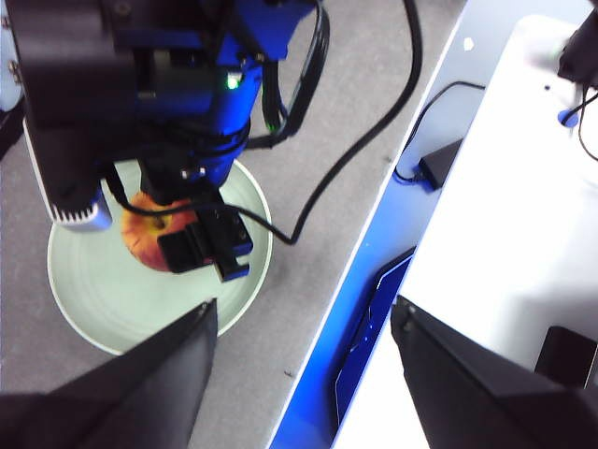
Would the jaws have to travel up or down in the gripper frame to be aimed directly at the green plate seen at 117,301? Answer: The gripper should go down.
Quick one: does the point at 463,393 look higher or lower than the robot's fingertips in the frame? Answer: The point at 463,393 is lower in the frame.
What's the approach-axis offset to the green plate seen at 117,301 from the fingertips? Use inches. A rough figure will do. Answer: 9in or so.
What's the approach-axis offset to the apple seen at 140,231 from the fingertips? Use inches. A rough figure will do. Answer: 7in or so.
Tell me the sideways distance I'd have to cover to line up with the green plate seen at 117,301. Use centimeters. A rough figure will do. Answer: Should be 17cm to the left.
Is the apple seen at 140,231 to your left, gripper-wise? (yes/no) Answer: yes
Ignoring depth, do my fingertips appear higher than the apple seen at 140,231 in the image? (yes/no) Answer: No.
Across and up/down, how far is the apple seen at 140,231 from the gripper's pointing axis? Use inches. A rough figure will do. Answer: Move 5in to the left and 2in down.
